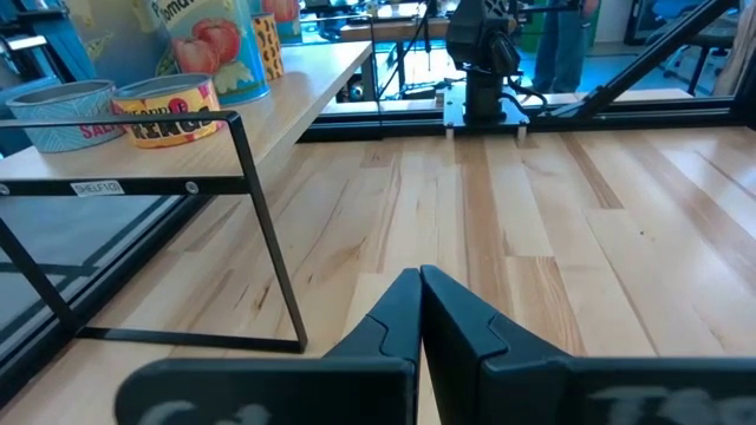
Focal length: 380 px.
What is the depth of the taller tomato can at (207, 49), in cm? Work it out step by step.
Physical size ≈ 6.1 cm
Opposite edges: (176, 57), (253, 38)
Apparent size = sqrt((253 - 176)^2 + (57 - 38)^2) = 79 px
Distance from the camera = focal length * physical size / apparent size = 380 * 6.1 / 79 = 29.3 cm
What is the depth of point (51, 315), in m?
0.304
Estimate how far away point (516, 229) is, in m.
0.383
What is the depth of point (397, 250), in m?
0.372
